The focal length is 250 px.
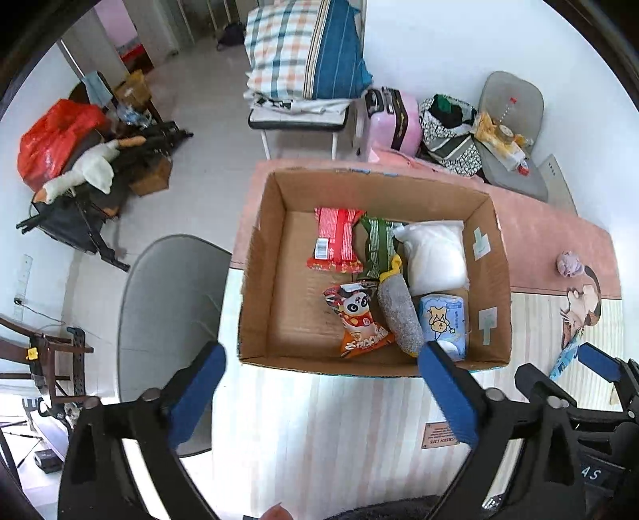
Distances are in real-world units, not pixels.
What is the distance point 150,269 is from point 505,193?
0.703m

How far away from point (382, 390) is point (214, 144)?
1.733 meters

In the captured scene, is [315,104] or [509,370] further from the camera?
[315,104]

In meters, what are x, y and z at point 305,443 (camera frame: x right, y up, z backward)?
(-0.024, -0.270, -0.313)

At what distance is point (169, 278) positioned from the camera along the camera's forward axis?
318 millimetres

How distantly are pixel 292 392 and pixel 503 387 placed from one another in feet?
1.229

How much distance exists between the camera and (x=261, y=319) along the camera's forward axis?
1.065 feet

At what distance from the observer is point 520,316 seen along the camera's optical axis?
349mm

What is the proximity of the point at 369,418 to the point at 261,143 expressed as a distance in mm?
1572

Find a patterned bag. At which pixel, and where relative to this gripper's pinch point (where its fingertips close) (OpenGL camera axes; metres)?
(451,132), offset (0.575, 0.641, -0.708)

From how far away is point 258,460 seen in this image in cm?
30.4

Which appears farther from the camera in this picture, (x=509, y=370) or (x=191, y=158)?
(x=191, y=158)

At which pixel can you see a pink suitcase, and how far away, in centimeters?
[395,120], 80.3 centimeters

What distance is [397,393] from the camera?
0.331 meters

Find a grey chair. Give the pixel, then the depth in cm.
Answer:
(168, 304), 31.2 cm

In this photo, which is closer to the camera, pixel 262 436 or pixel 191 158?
pixel 262 436

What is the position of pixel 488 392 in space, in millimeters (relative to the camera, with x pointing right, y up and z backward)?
(61, -44, -66)

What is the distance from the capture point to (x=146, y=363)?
0.847 feet

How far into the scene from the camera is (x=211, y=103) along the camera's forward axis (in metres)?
1.591

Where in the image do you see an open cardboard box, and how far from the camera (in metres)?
[264, 280], 0.333 metres

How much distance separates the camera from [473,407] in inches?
2.41
